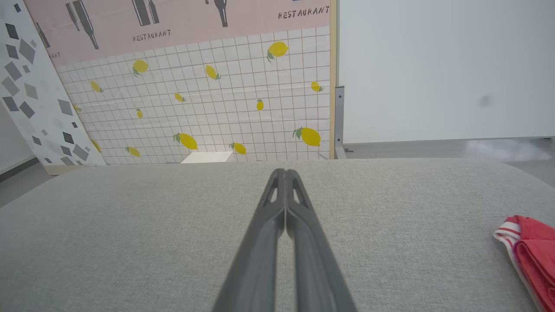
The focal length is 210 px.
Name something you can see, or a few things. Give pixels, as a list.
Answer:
- garment (531, 255)

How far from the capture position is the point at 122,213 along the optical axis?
342 millimetres

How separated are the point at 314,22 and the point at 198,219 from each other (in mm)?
753

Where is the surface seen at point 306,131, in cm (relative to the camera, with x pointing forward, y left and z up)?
(94.3, -12.5, 10.1)

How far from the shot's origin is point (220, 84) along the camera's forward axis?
901 mm

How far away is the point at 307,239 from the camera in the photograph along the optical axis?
0.072m

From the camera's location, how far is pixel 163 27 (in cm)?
81.6

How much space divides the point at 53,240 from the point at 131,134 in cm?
92.9

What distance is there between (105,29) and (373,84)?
1.172 metres

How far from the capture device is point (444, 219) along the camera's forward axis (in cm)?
26.5

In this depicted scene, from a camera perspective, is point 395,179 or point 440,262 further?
point 395,179

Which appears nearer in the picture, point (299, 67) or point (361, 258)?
point (361, 258)

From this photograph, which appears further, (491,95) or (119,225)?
(491,95)

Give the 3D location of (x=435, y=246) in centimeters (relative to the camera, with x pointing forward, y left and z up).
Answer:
(23.3, -17.5, -10.2)

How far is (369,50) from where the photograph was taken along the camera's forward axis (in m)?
0.915

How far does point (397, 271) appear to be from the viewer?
8.40 inches

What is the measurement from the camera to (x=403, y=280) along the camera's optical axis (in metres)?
0.204

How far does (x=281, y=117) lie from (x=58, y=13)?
1.047 m
